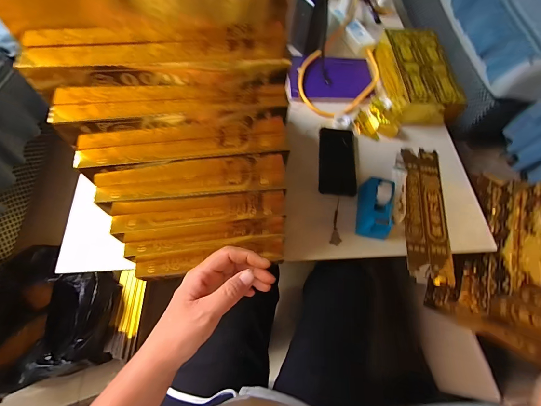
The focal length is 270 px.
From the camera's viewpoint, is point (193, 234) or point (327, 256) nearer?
point (193, 234)

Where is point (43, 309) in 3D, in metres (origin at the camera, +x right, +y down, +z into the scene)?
(-0.715, 0.335, 0.853)

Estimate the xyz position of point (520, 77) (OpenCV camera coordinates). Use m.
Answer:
(0.908, -0.455, 0.981)

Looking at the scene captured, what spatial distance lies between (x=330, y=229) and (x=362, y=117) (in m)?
0.302

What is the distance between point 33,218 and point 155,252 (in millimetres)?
893

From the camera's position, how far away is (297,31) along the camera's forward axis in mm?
711

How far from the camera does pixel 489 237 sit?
538mm

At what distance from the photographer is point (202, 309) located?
0.849ft

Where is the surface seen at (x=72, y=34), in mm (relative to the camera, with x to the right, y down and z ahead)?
(-172, -146, 236)

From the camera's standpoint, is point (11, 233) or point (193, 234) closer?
point (193, 234)

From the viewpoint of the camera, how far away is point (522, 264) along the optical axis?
48.7 centimetres

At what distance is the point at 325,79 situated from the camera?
671 mm

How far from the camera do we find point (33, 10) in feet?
0.708

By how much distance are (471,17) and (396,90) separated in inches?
35.50

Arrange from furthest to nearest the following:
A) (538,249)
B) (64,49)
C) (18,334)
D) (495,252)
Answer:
(18,334) > (495,252) > (538,249) > (64,49)

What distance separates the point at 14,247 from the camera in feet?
3.037

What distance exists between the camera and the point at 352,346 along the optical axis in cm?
50.9

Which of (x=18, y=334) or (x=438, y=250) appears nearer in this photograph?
(x=438, y=250)

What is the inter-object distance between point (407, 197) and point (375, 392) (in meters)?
0.371

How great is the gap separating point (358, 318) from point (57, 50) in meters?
0.598

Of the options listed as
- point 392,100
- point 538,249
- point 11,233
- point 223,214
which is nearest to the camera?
point 223,214

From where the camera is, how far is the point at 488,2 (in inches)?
42.21

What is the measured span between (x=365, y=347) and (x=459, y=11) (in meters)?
1.464
